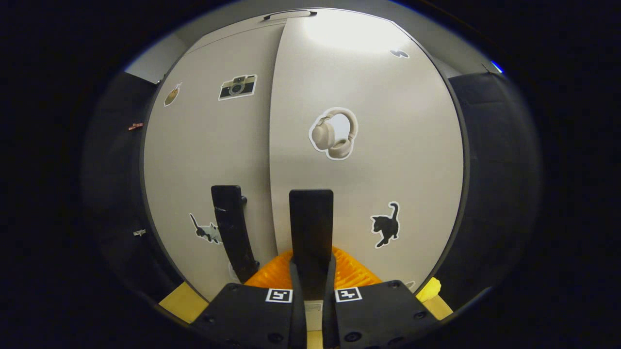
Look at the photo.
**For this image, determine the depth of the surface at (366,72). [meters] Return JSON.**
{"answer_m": 0.120}

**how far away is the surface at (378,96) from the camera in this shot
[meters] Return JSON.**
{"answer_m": 0.123}

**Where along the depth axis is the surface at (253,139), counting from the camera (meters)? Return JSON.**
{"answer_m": 0.138}

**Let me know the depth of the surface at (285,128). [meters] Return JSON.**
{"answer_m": 0.128}

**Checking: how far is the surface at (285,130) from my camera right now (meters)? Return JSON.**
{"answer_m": 0.128}

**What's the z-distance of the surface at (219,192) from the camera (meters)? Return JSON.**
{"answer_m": 0.108}

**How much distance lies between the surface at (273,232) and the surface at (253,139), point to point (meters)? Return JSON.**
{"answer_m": 0.105}

